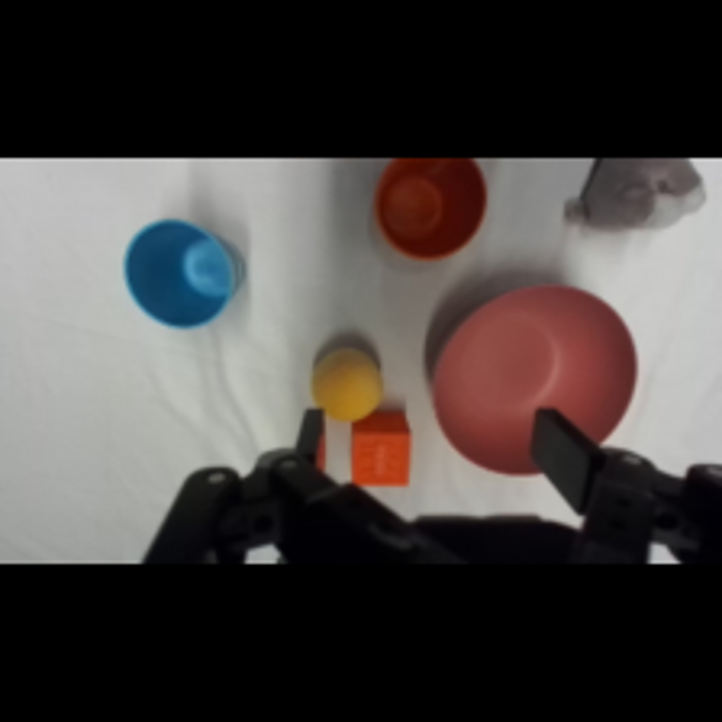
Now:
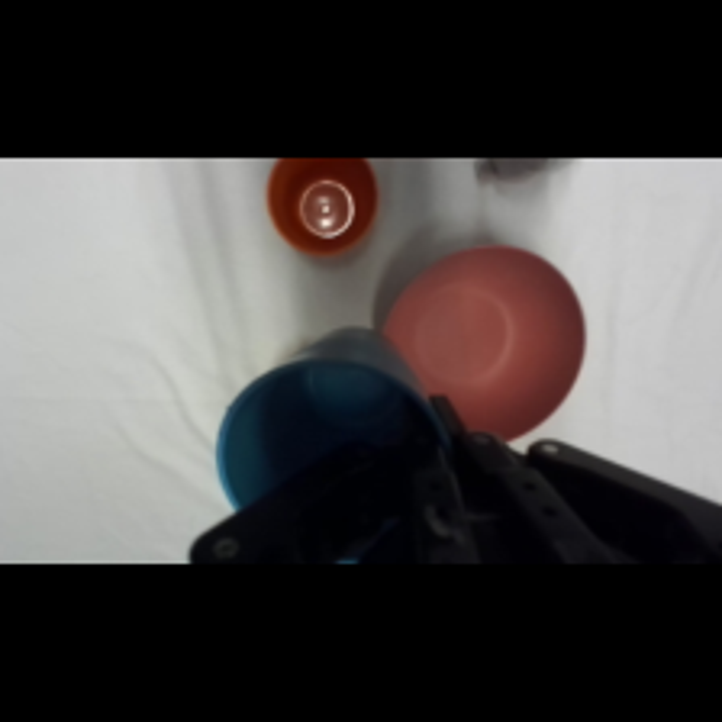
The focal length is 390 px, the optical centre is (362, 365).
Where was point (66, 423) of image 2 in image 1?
[101, 359]
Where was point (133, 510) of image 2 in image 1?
[146, 458]
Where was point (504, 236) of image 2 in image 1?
[574, 279]
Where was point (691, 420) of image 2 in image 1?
hidden
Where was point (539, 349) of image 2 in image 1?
[580, 393]
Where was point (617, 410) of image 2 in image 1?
hidden
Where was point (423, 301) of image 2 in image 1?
[483, 322]
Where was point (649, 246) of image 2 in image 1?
[703, 320]
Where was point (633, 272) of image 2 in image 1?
[681, 340]
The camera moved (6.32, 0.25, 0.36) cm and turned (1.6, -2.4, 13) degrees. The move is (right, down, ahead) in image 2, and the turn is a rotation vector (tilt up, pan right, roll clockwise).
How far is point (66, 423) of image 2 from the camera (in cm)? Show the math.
Match in image 1: (101, 359)
Lens distortion: small
Corrected for the turn = (101, 359) rotated by (-1.6, 2.4, -13) degrees = (130, 425)
Disparity in x = 130 − 66 = 64 px
Pixels from centre = 130 − 362 = -232 px
Depth = (focal length × move right − pixels from centre × move ahead) / disparity = (390 × 6.32 − (-232) × 0.36) / 64 = (2464.8 − (-83.52)) / 64 = 2548.32 / 64 = 39.8 cm
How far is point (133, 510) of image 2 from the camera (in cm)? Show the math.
Match in image 1: (146, 458)
Lens distortion: small
Corrected for the turn = (146, 458) rotated by (-1.6, 2.4, -13) degrees = (192, 511)
Disparity in x = 192 − 133 = 59 px
Pixels from centre = 192 − 362 = -170 px
Depth = (focal length × move right − pixels from centre × move ahead) / disparity = (390 × 6.32 − (-170) × 0.36) / 59 = (2464.8 − (-61.2)) / 59 = 2526 / 59 = 42.8 cm
